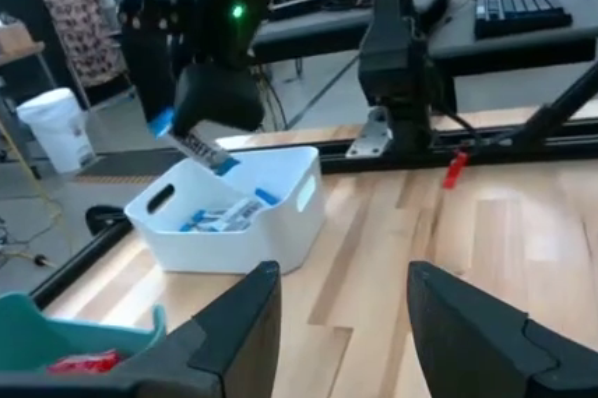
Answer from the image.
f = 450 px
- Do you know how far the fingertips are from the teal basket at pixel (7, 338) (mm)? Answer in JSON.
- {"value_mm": 399}
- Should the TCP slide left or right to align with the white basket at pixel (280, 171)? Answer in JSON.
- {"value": "left"}
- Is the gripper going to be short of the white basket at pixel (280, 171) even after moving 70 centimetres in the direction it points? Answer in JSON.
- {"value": false}
